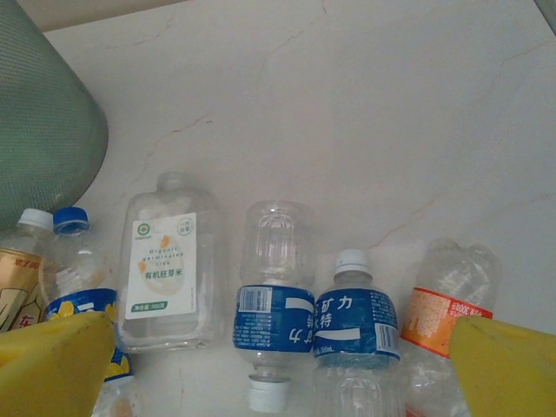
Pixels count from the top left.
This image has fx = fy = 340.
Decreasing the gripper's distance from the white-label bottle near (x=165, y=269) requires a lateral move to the left.
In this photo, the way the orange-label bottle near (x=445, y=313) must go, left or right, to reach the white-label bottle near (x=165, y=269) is left.
